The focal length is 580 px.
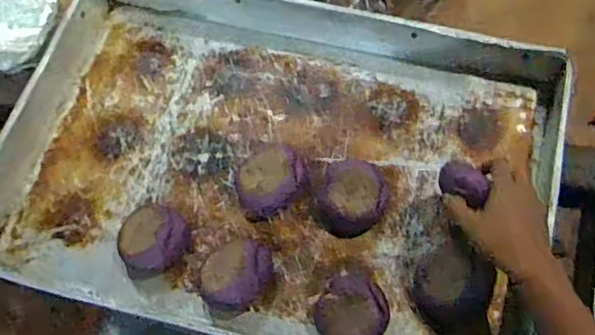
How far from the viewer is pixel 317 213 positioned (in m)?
0.684

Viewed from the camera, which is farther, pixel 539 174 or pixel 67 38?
pixel 67 38

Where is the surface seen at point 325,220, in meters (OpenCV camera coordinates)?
(0.033, 0.062, 0.683)

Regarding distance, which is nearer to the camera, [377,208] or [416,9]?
[377,208]

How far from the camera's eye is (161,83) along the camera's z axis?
2.574 ft

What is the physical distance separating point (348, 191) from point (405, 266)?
0.109 m

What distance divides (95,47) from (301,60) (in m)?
0.277

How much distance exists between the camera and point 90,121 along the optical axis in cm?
76.9

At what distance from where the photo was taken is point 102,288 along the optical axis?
0.664m

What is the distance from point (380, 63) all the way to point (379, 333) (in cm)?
35.3

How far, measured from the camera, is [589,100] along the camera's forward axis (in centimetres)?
75.0

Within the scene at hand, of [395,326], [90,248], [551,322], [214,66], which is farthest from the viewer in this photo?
[214,66]

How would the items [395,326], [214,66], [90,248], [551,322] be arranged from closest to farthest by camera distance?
[551,322], [395,326], [90,248], [214,66]

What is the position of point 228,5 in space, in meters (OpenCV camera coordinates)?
(-0.089, -0.214, 0.795)

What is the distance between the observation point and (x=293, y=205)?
680 millimetres

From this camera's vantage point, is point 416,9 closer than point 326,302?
No

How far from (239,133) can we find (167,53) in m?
0.158

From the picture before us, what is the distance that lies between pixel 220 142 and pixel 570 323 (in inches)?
17.93

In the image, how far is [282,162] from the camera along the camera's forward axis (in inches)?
26.88

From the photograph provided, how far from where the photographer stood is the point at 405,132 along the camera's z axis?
28.30 inches

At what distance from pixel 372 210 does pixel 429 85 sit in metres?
0.194

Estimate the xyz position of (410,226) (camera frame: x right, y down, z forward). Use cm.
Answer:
(13.3, 6.9, 67.1)

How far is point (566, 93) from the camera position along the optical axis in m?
0.651
